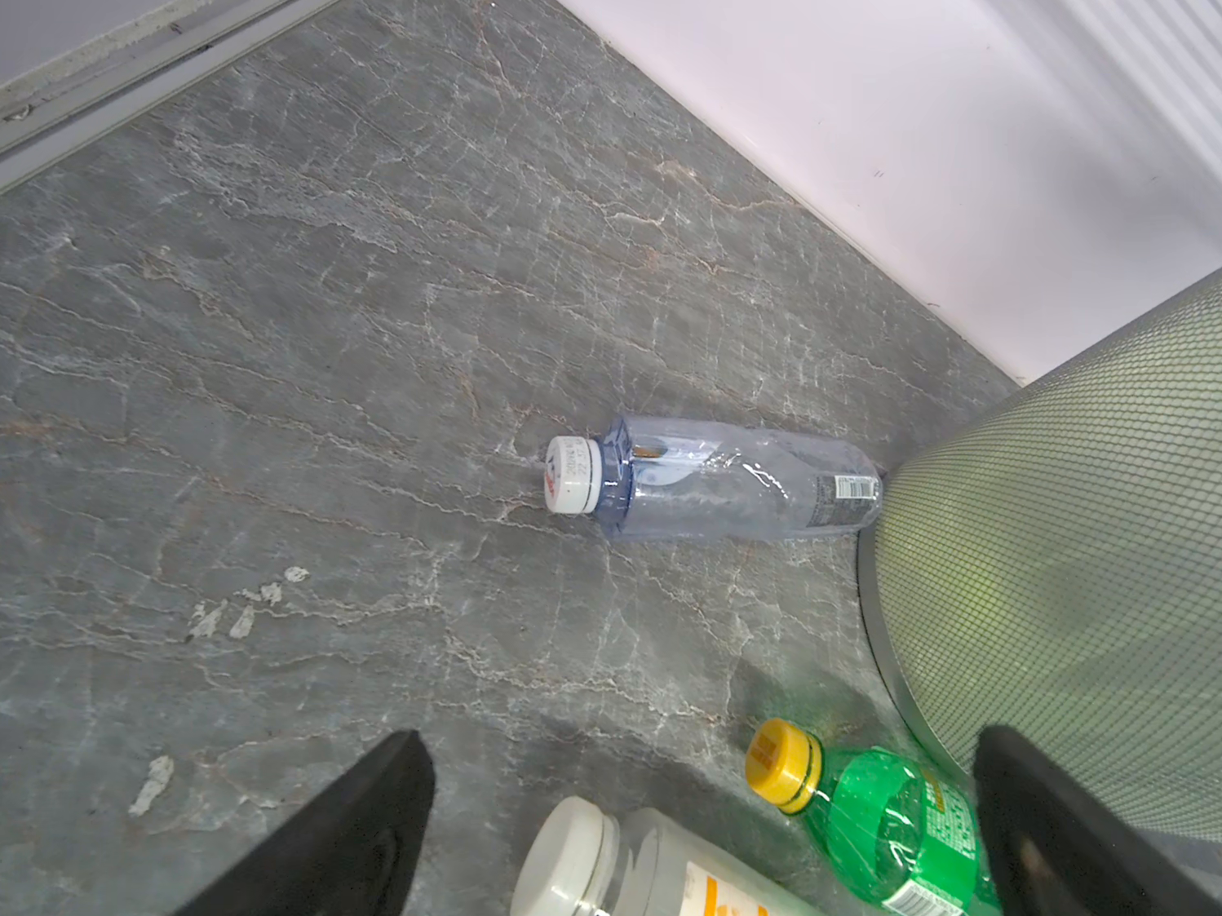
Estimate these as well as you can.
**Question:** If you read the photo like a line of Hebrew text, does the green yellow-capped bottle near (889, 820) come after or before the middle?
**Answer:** Before.

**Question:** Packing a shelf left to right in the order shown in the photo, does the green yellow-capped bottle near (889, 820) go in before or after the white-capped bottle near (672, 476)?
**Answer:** After.

